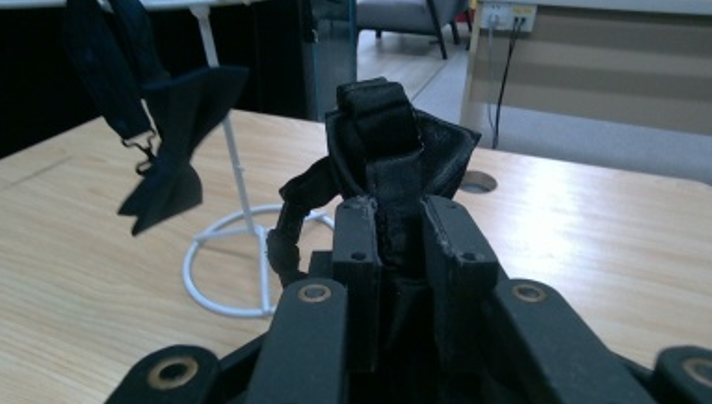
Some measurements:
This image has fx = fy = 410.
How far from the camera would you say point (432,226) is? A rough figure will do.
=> 9 cm
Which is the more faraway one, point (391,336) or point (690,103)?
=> Point (690,103)
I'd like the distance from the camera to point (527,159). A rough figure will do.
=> 48 cm
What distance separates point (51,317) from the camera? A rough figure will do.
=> 30 cm
